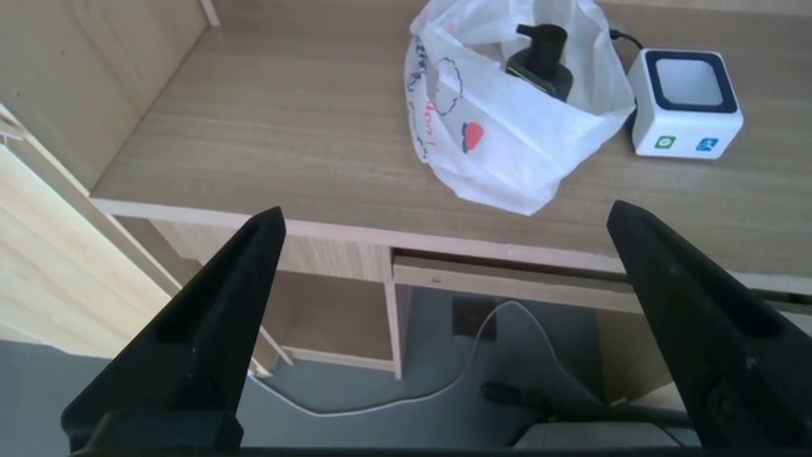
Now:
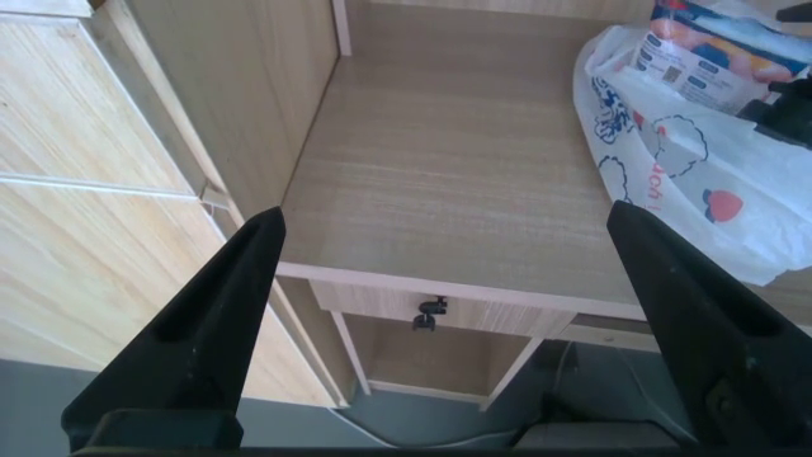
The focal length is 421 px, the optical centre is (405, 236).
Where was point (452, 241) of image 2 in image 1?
[264, 181]
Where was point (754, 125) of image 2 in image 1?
[498, 64]
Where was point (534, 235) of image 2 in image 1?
[341, 175]
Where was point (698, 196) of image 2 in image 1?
[458, 129]
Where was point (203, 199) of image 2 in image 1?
out of view
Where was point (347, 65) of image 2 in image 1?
[216, 35]
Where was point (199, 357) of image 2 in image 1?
on the gripper
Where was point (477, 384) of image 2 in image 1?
[389, 349]
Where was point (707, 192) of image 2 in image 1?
[464, 125]
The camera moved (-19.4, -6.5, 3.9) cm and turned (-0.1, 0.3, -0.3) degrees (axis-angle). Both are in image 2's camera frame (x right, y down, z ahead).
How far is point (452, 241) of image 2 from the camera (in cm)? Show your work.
In image 1: (264, 181)
Lens distortion: small
Corrected for the turn = (264, 181) rotated by (0.1, -0.3, 0.3) degrees = (262, 179)
Parallax in x = 262 - 452 = -190 px
Pixels from centre = 262 - 405 = -143 px
Depth = (focal length * move right - pixels from centre * move ahead) / parallax = (421 * (-19.4) - (-143) * 3.9) / (-190) = (-8167.4 - (-557.7)) / (-190) = -7609.7 / (-190) = 40.1 cm
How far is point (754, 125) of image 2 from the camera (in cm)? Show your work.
In image 1: (498, 64)
Lens distortion: small
Corrected for the turn = (498, 64) rotated by (0.1, -0.3, 0.3) degrees = (497, 64)
Parallax in x = 497 - 754 = -257 px
Pixels from centre = 497 - 405 = 92 px
Depth = (focal length * move right - pixels from centre * move ahead) / parallax = (421 * (-19.4) - 92 * 3.9) / (-257) = (-8167.4 - 358.8) / (-257) = -8526.2 / (-257) = 33.2 cm
